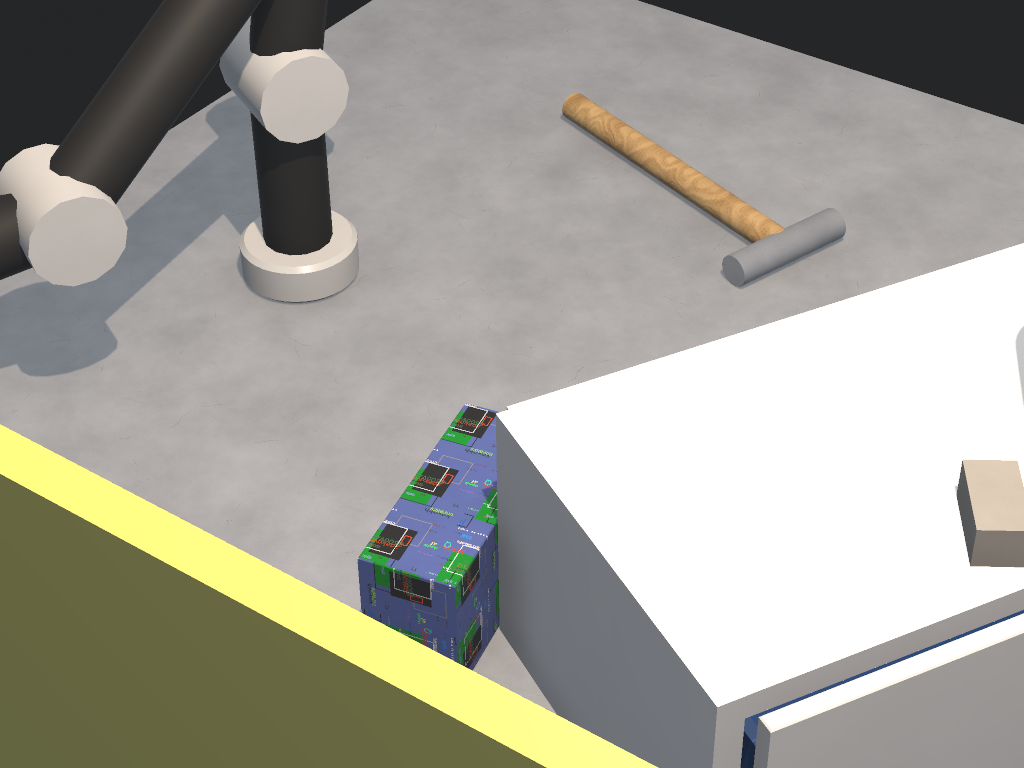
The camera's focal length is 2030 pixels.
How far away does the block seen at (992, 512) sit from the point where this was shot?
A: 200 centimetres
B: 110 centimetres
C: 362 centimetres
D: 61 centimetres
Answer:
B: 110 centimetres
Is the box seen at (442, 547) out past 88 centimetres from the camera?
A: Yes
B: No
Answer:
A: Yes
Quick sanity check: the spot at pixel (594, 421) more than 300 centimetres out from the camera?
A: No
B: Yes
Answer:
A: No
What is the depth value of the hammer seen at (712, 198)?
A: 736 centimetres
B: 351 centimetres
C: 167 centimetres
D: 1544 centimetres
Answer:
C: 167 centimetres
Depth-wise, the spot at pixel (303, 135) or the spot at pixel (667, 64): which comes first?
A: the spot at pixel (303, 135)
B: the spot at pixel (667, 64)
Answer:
A: the spot at pixel (303, 135)
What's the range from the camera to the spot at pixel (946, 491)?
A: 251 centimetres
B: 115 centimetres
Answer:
B: 115 centimetres
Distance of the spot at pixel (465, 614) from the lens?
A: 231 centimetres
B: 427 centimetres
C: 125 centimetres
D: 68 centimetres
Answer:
C: 125 centimetres
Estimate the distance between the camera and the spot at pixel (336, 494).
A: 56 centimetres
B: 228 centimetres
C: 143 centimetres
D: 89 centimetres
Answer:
C: 143 centimetres
